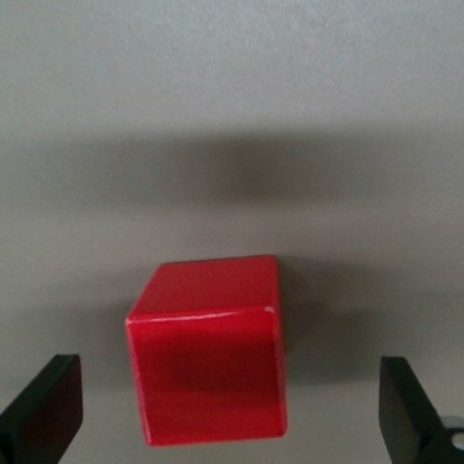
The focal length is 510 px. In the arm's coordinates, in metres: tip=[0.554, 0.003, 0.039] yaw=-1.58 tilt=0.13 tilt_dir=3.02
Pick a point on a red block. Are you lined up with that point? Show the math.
Red block: pixel (203, 324)
Where the gripper would land: (232, 364)
Gap right in the image: about -0.009 m
Gap up in the image: about 0.014 m
Image right, in the arm's axes = (cos(yaw), sin(yaw)) = (cos(-1.58), sin(-1.58)) = (-0.009, -1.000)
Image up, in the arm's axes = (-sin(yaw), cos(yaw)) = (1.000, -0.009)
Move = gap right * image right + gap up * image up = -0.009 * (-0.009, -1.000) + 0.014 * (1.000, -0.009) = (0.014, 0.009) m
Goal = tip + move = (0.554, 0.003) + (0.014, 0.009) = (0.568, 0.012) m
Distance to move = sqrt(0.014^2 + 0.009^2) = 0.017 m
Lined up (within 0.02 m)? 0.017 < 0.02, so yes
